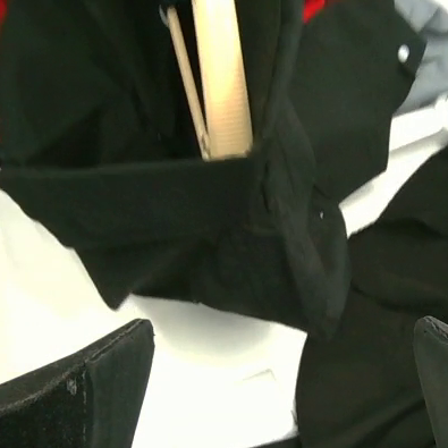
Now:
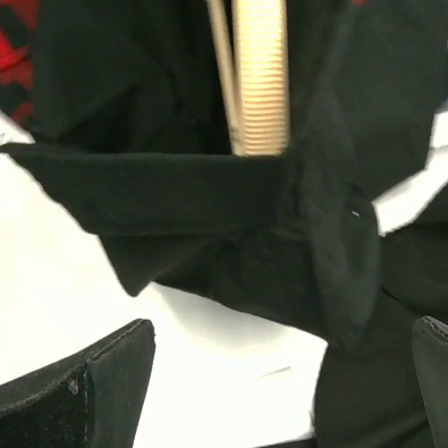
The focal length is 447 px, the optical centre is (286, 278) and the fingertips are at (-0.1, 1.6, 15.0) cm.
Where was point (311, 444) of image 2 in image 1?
[295, 442]
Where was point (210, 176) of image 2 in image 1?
[182, 180]
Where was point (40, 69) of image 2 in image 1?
[3, 98]
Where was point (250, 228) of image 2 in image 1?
[225, 226]
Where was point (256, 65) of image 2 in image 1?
[218, 77]
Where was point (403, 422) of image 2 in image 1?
[383, 413]
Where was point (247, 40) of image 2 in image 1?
[207, 56]
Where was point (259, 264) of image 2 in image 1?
[236, 262]
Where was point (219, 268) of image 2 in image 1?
[198, 270]
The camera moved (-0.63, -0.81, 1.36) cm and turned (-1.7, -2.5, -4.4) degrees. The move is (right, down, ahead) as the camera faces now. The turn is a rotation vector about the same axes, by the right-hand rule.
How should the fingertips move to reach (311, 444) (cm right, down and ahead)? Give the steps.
In image 1: (295, 442)
Lens distortion: small
With the camera's turn undone = (295, 442) rotated by (1.7, 2.5, 4.4) degrees = (302, 428)
Shift in y = 428 − 444 = -16 px
Pixels from centre = 428 − 278 = 150 px
Depth = (focal length × move down − pixels from centre × move ahead) ÷ shift = (447 × (-0.81) − 150 × 1.36) ÷ (-16) = (-362.07 − 204) ÷ (-16) = -566.07 ÷ (-16) = 35.4 cm
Right of the camera = (x − centre x) × depth ÷ focal length = (311 − 286) × 35.4 ÷ 447 = 2.0 cm
Down from the camera = (y − centre y) × depth ÷ focal length = (444 − 278) × 35.4 ÷ 447 = 13.1 cm
From the fingertips = (right, down, depth) − fingertips = (2.0, 13.1, 35.4) − (-0.1, 1.6, 15.0) = (2.1, 11.5, 20.4) cm
Between the fingers? no
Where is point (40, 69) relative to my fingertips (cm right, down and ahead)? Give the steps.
In image 1: (3, 98)
Lens distortion: small
With the camera's turn undone = (3, 98) rotated by (1.7, 2.5, 4.4) degrees = (41, 67)
Shift in y = 67 − 69 = -2 px, too small to triangulate
Estimated depth ≈ 27.4 cm
Right of the camera ≈ -15.3 cm
Down from the camera ≈ -13.0 cm
From the fingertips = (right, down, depth) − fingertips = (-15.3, -13.0, 27.4) − (-0.1, 1.6, 15.0) = (-15.2, -14.6, 12.4) cm
Between the fingers? no
